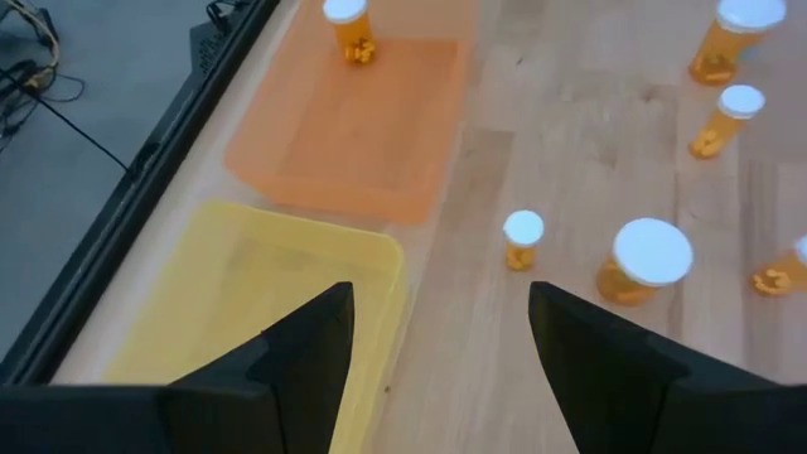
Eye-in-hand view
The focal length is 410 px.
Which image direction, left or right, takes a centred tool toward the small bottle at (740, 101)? right
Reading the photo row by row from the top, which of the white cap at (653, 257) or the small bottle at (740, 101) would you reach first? the small bottle
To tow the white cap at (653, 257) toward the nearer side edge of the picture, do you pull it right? yes
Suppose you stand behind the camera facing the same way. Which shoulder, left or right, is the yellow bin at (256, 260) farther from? right
